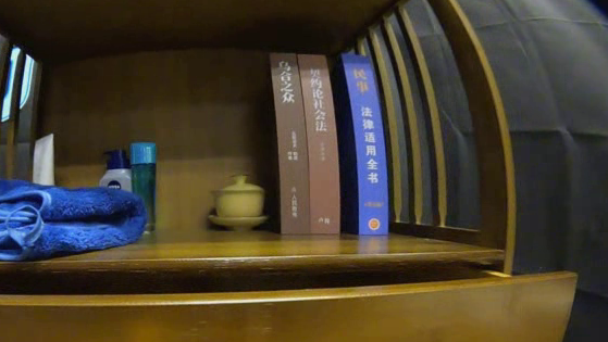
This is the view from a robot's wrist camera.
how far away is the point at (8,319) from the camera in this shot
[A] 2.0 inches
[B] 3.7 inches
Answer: B
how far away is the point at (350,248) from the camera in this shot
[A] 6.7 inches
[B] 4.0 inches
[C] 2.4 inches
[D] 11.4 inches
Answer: D
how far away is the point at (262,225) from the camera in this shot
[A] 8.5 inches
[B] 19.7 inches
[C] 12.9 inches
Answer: B
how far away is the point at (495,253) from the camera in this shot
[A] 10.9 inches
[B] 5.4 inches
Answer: A
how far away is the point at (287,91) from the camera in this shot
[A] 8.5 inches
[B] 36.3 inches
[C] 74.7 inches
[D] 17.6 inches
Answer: D
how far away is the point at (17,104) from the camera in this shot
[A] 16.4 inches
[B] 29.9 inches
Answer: A
